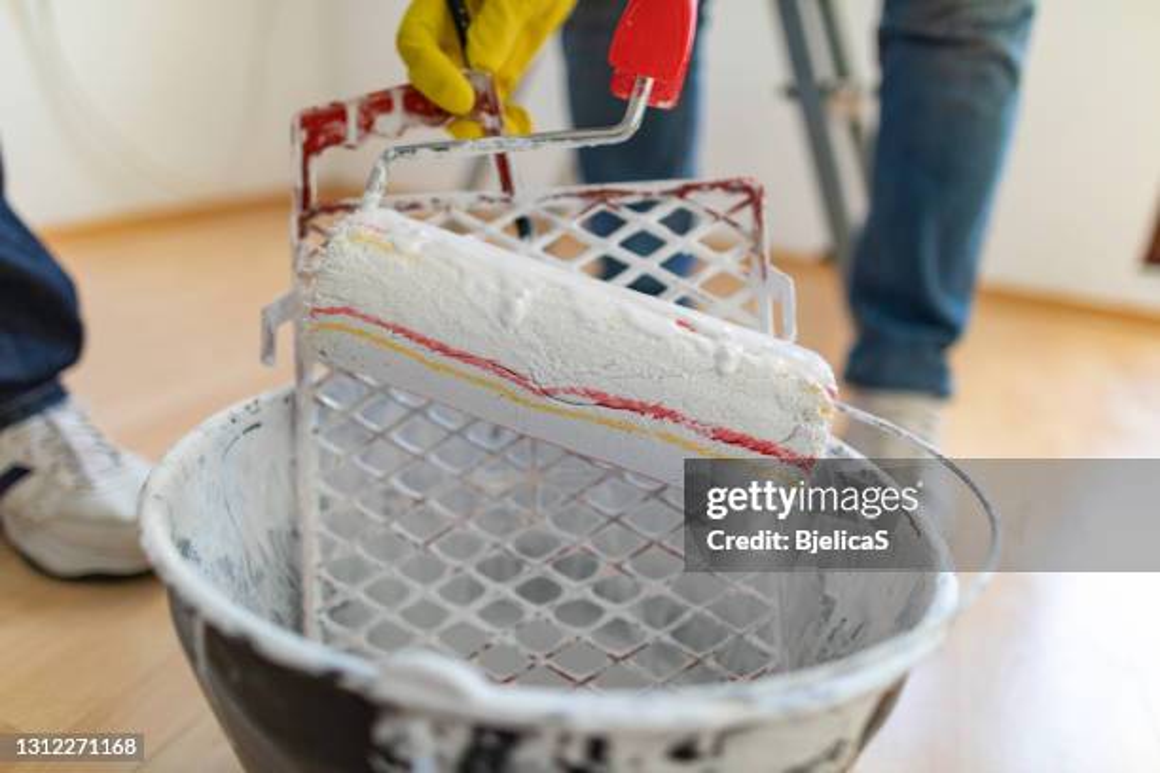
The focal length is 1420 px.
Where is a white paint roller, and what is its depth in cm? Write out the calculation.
Location: (558, 351)
Opposite edges: (311, 283), (827, 431)
Apparent size = √((827 - 311)² + (431 - 283)²) = 537 px
True size ≈ 27.2 cm
Depth = focal length × true size / apparent size = 1420 × 27.2 / 537 = 71.9 cm
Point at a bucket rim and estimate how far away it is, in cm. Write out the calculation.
Location: (527, 698)
Opposite edges: (158, 573), (897, 681)
Apparent size = √((897 - 158)² + (681 - 573)²) = 747 px
True size ≈ 29.8 cm
Depth = focal length × true size / apparent size = 1420 × 29.8 / 747 = 56.6 cm
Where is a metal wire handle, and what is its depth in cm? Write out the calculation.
Location: (512, 141)
Opposite edges: (372, 175), (645, 107)
Apparent size = √((645 - 372)² + (175 - 107)²) = 281 px
True size ≈ 14.7 cm
Depth = focal length × true size / apparent size = 1420 × 14.7 / 281 = 74.3 cm
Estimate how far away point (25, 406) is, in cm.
98.9
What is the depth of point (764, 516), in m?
0.807
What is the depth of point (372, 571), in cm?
92.2
